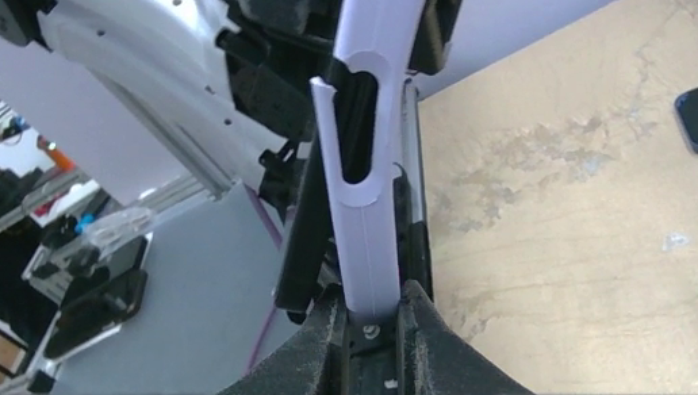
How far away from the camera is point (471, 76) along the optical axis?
674mm

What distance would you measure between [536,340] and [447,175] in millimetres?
222

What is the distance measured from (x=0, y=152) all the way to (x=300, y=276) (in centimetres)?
164.7

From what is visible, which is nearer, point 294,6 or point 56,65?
point 294,6

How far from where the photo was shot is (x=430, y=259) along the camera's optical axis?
0.503m

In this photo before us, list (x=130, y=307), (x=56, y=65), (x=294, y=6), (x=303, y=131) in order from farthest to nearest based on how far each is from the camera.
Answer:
(x=56, y=65) → (x=130, y=307) → (x=303, y=131) → (x=294, y=6)

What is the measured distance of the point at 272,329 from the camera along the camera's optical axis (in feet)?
1.794

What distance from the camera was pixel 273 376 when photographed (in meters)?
0.085

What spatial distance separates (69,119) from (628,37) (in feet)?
2.789

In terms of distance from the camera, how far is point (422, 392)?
0.253 feet

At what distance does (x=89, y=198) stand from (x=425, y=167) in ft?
2.982

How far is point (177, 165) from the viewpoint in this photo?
1.051 meters

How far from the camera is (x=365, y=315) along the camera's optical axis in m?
0.125

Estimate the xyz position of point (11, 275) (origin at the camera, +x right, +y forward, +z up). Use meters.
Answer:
(-1.096, 1.948, -0.255)

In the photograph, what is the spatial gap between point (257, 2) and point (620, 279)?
12.38 inches

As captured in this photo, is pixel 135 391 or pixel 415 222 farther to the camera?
pixel 135 391

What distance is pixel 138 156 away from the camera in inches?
41.19

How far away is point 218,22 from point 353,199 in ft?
0.829

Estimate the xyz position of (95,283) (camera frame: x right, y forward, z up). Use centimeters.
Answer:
(-35.0, 82.3, -12.0)

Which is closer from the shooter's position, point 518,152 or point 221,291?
point 518,152

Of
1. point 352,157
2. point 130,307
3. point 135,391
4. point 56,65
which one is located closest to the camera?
point 352,157

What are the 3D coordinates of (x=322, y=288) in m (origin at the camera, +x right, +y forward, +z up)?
(-0.006, 0.133, -0.021)

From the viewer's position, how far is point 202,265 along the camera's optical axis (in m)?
0.711
